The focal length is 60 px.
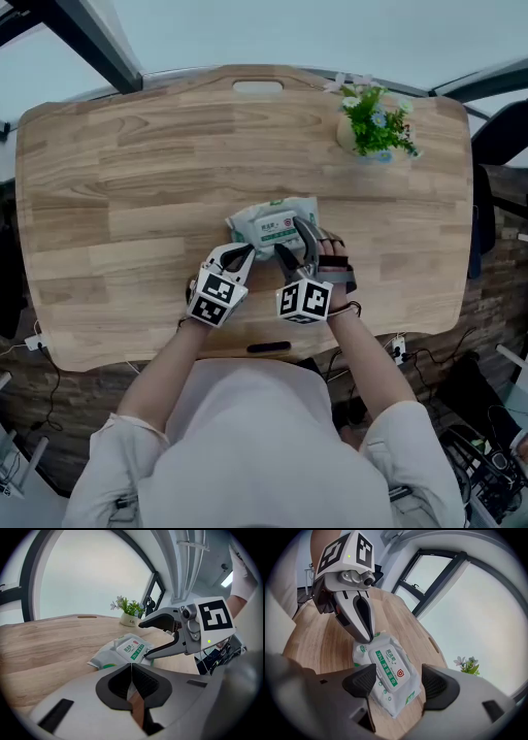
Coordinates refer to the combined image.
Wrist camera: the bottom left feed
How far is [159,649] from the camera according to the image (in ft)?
0.411

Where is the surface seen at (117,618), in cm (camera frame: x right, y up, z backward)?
(-11.9, 13.3, -50.9)

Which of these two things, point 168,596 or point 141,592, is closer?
point 141,592

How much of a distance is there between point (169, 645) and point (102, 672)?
0.419 feet

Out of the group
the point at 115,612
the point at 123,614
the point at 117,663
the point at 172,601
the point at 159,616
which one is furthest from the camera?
the point at 172,601

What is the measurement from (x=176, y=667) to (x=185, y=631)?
7.66 inches

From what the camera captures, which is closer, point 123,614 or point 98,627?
point 98,627

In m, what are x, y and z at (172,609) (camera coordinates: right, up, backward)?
(0.101, 0.060, -0.130)

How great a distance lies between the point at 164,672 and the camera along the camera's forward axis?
61 millimetres

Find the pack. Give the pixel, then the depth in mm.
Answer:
[127,649], 147 mm

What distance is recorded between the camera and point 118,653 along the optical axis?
131mm

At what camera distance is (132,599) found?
1057 mm

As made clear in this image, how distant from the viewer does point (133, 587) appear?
0.912 metres

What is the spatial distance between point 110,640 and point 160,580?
191.5cm

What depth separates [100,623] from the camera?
0.315 metres

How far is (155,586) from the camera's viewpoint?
1.314 metres

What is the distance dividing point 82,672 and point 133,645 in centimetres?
13.7

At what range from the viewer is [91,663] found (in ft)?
0.338
